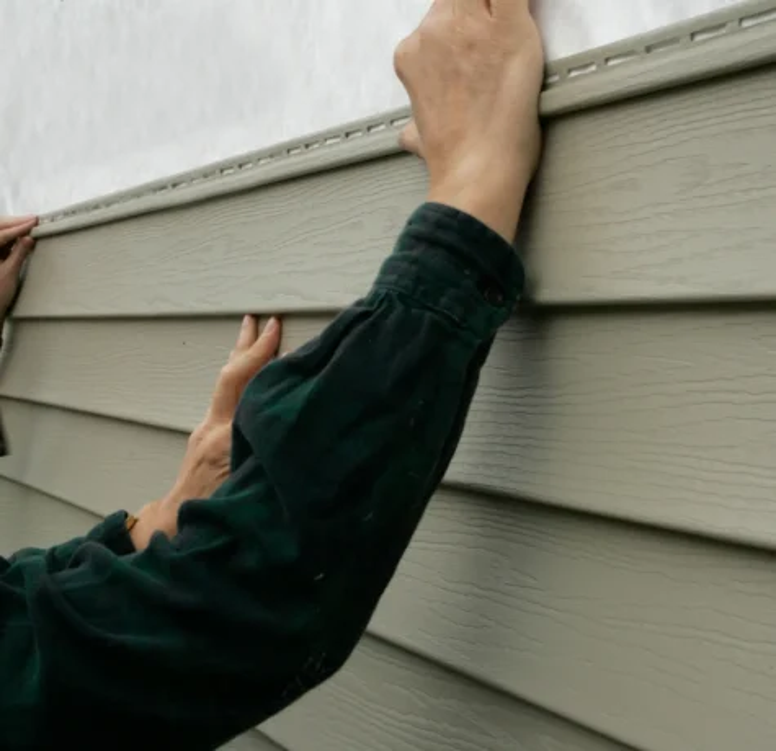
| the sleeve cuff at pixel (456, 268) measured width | 3.5 in |
